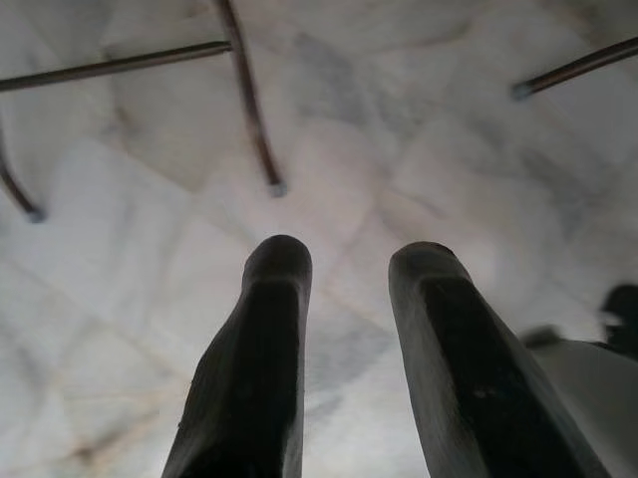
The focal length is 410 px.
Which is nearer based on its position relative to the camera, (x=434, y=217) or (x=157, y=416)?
(x=434, y=217)

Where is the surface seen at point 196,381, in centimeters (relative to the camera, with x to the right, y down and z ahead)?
(-2.4, 2.8, 7.9)

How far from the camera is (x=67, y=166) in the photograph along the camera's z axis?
2.617 ft

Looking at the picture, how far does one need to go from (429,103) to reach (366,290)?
0.317 m

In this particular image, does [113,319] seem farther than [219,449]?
Yes

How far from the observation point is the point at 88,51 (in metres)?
0.823

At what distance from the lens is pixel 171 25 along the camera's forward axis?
30.99 inches

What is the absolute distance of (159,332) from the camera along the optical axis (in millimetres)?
713

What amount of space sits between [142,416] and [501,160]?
29.19 inches

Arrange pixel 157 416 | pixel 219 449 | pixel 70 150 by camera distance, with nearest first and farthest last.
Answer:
1. pixel 219 449
2. pixel 157 416
3. pixel 70 150

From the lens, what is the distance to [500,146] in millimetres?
635

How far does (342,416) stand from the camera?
648mm

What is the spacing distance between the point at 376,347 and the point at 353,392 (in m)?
0.082

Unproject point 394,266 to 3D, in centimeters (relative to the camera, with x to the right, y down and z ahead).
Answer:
(1.8, 0.7, 10.0)

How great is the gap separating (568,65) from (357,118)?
0.318 metres

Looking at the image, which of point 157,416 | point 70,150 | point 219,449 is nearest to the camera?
point 219,449

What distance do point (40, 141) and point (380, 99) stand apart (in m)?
0.676

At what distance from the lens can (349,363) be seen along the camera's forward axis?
0.649 metres

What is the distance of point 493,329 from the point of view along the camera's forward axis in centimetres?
6.7

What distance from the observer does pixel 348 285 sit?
2.147 feet

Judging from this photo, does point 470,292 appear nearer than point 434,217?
Yes

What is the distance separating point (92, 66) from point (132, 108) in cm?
12.4

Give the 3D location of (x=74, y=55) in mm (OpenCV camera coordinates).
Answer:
(-498, -375, 827)
